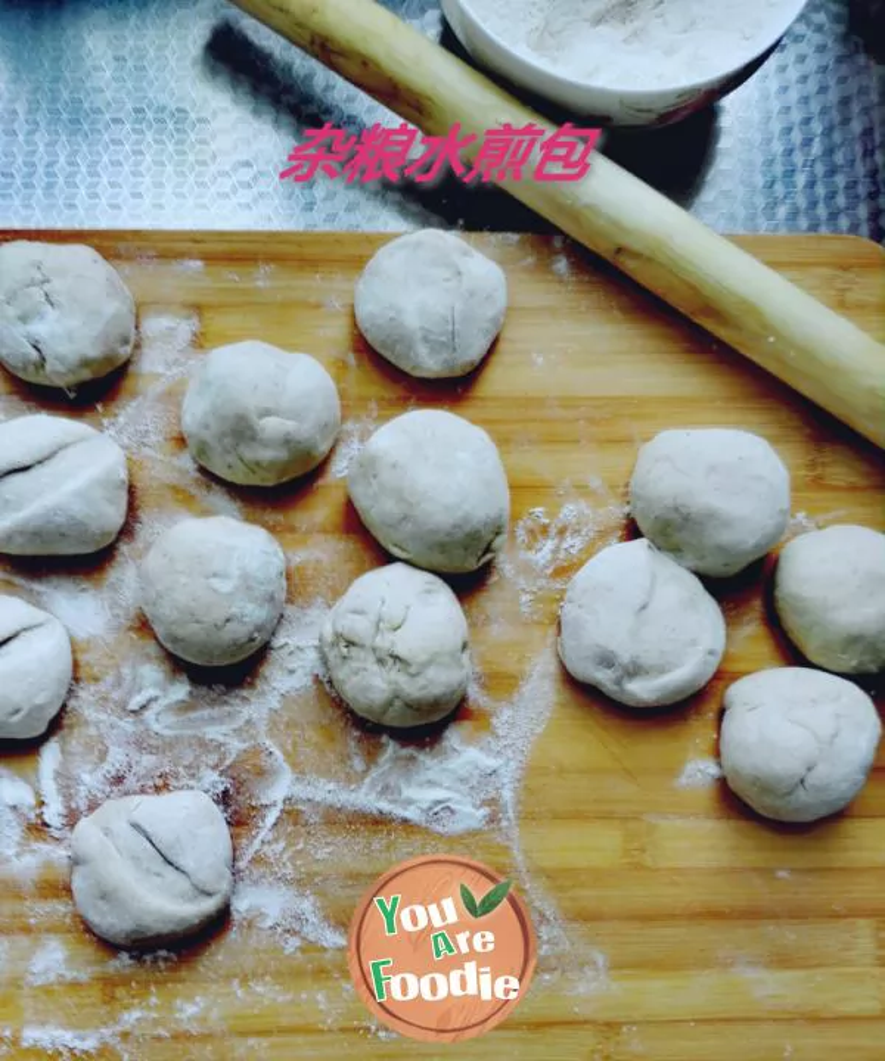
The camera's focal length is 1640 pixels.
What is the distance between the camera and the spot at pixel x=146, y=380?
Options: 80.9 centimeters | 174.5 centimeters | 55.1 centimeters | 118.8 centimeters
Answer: 55.1 centimeters
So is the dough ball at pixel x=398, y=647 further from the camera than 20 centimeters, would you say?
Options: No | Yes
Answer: Yes
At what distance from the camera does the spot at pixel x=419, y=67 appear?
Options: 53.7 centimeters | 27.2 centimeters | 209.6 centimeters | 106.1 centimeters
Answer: 53.7 centimeters
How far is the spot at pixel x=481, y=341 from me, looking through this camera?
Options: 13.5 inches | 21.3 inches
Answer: 21.3 inches
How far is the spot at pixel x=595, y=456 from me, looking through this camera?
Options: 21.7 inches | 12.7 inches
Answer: 21.7 inches
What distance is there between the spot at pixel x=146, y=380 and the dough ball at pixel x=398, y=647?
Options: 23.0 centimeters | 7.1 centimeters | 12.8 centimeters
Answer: 12.8 centimeters
